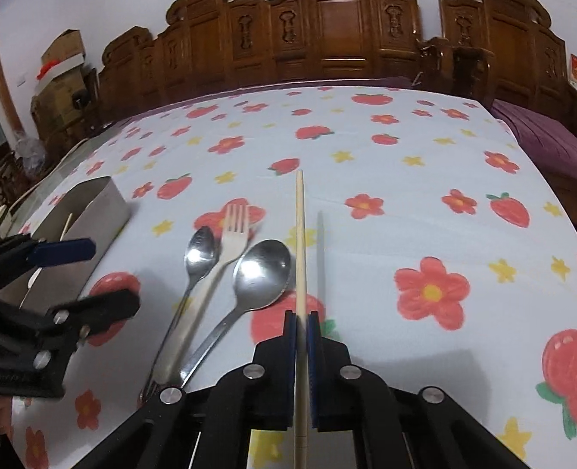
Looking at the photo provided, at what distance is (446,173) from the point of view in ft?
0.80

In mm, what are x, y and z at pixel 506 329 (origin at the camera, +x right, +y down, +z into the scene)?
(143, 60, 121)

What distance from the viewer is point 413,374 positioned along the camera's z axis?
0.12 meters

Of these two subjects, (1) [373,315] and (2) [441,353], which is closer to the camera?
(2) [441,353]

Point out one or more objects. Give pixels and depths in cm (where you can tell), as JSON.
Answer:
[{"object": "purple cushioned bench", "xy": [561, 149]}, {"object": "wooden chopstick", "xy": [299, 257], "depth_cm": 15.2}]

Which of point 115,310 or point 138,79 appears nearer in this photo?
point 115,310

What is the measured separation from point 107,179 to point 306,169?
0.24 meters

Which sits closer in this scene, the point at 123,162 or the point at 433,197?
the point at 433,197

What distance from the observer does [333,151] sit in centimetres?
30.6

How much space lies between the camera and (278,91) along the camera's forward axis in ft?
1.87

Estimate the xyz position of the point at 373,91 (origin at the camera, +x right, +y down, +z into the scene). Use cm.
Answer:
(17.5, -30.8, 48.6)

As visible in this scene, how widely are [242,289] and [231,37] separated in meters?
1.41

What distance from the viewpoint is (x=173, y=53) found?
46.55 inches

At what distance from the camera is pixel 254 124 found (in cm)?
41.7

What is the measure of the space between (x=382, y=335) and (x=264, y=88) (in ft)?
3.82

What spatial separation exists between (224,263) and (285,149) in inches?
7.31

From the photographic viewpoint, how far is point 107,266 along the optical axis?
0.23 metres

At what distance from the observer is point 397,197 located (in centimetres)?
22.8
